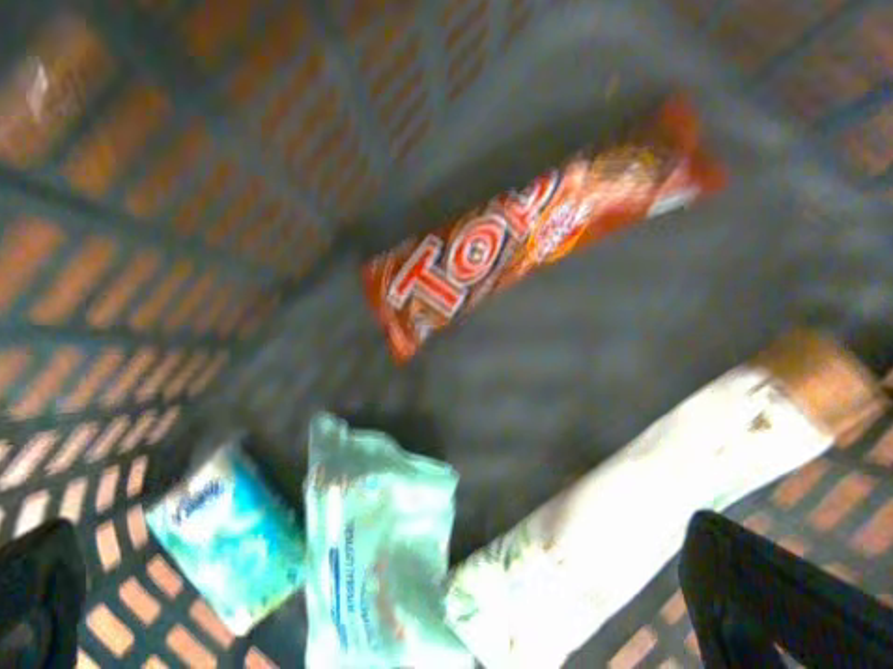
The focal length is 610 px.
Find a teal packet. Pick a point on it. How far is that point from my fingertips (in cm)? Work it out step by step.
Where the fingertips would meet: at (381, 550), depth ≈ 9.5 cm
Teal packet: at (378, 488), depth ≈ 27.0 cm
Forward = object depth - fingertip depth = 27.0 - 9.5 = 17.5 cm
Right of the fingertips ≈ -0.3 cm
Down from the fingertips ≈ 3.5 cm
Total distance = √(forward² + right² + down²) = √(17.5² + (-0.3)² + 3.5²) = 17.8 cm
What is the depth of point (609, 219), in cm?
28.8
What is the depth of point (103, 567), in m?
0.26
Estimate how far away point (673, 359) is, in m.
0.29
